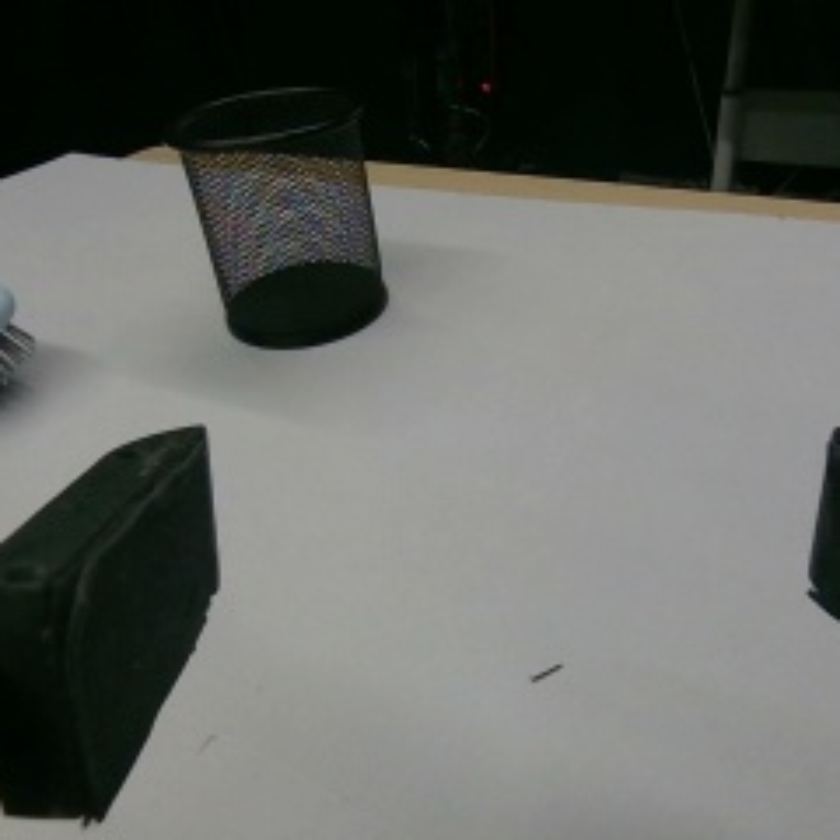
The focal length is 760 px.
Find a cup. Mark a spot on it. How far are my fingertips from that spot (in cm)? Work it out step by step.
Where the fingertips would meet: pixel (506, 462), depth ≈ 11.2 cm
Cup: pixel (264, 145), depth ≈ 30.3 cm
Ahead = object depth - fingertip depth = 30.3 - 11.2 = 19.1 cm
Right of the fingertips ≈ -8.1 cm
Down from the fingertips ≈ -11.5 cm
Straight-line distance = sqrt(ahead^2 + right^2 + down^2) = sqrt(19.1^2 + (-8.1)^2 + (-11.5)^2) = 23.7 cm
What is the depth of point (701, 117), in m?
1.723
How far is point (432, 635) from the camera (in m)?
0.221
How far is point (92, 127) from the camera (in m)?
1.341
